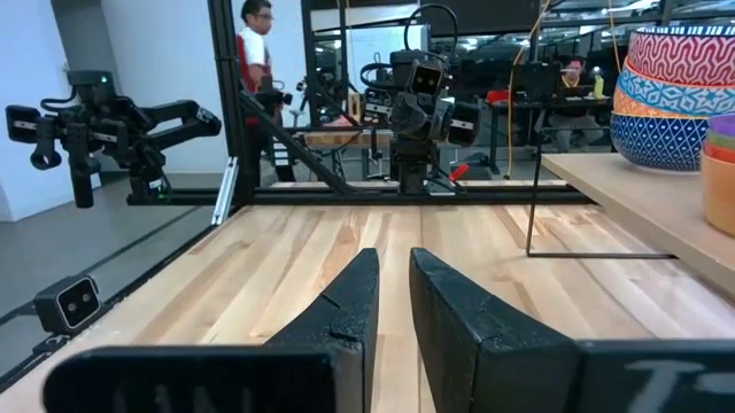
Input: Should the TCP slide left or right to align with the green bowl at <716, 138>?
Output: right
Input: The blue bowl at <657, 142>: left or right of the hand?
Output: right
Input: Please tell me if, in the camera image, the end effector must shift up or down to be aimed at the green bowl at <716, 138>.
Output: up
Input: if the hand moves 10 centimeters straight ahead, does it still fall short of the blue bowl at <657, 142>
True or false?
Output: true
